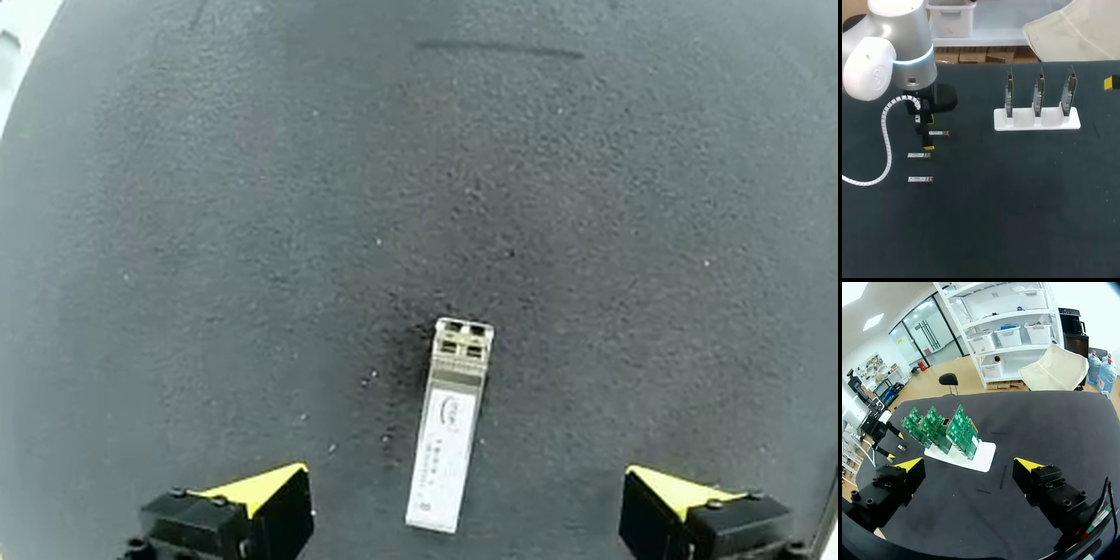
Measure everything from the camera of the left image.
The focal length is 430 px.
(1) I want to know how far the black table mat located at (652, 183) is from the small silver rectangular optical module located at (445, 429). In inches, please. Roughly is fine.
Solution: ~4 inches
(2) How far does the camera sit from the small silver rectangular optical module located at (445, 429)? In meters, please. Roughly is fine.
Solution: ~0.11 meters
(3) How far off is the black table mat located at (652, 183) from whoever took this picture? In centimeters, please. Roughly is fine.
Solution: ~11 centimeters
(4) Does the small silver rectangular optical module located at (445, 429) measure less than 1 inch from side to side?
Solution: Yes
